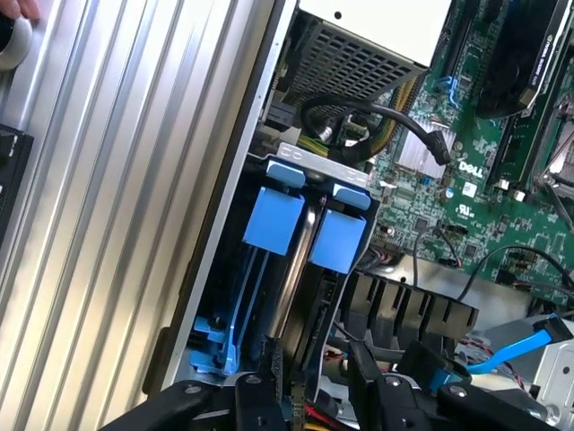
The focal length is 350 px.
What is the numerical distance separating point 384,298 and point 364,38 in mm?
162

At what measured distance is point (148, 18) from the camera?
286 mm

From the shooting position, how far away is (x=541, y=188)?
0.339 metres

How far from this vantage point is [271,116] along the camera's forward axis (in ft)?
0.550

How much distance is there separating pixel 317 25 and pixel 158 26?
0.199m

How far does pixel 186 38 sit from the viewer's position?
0.961 ft

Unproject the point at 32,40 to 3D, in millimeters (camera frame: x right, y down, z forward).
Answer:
(-197, -139, 271)

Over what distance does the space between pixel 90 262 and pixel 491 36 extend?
15.92 inches

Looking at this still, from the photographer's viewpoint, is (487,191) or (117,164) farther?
(487,191)

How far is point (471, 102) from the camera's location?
0.319 meters

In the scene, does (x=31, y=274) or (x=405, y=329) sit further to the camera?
(x=31, y=274)

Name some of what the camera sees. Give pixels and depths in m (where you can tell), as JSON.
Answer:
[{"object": "mesh-faced power supply", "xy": [359, 54]}, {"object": "looped black cable", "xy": [377, 111]}, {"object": "black louvred cover", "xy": [404, 310], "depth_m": 0.244}, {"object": "disk", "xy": [296, 279], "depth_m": 0.168}, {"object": "blue SATA cable", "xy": [525, 345]}, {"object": "green Dell motherboard", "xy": [484, 180], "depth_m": 0.329}]

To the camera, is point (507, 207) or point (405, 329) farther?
point (507, 207)

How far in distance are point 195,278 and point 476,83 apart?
31.2cm

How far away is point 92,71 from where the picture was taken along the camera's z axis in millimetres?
281

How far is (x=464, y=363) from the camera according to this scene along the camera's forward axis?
0.257 m

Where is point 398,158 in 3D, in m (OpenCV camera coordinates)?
(0.097, -0.053, 0.305)

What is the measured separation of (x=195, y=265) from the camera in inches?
5.51
